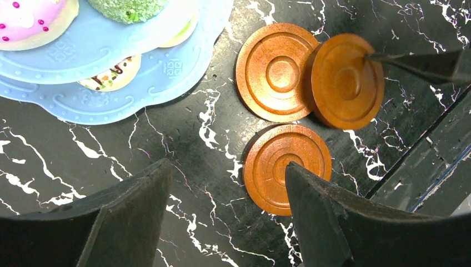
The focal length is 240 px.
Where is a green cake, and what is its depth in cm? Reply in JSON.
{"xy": [128, 11], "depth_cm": 13.8}
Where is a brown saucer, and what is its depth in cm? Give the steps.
Pixel: (290, 143)
Opposite edges: (251, 197), (319, 135)
Span in the image = √((319 − 251)² + (197 − 135)²) = 92 px
Actual span ≈ 10.8 cm
Distance = focal length × actual span ÷ span in the image = 240 × 10.8 ÷ 92 = 28.2 cm
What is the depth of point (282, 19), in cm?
27.1
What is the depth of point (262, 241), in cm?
29.8
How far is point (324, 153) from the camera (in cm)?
28.8
